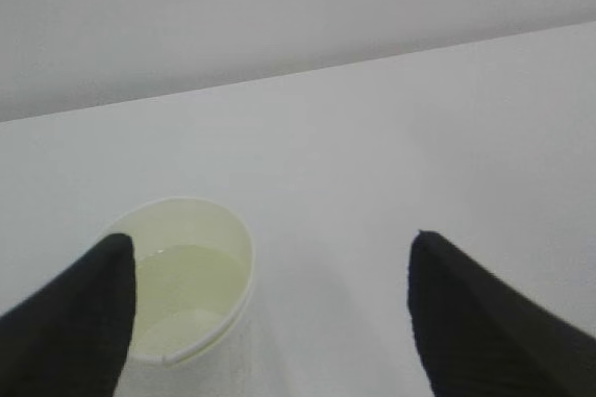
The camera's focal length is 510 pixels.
Input: Sideways, where's the white paper cup at column 190, row 353 compared to the fingertips?
Output: left 1.0 inches
Input: Operator here: in the gripper camera, should I jog up or down to aim at the white paper cup at column 190, row 353?
Output: down
Input: tcp to the white paper cup at column 190, row 353 along the approach axis, how far
Output: 0.8 inches
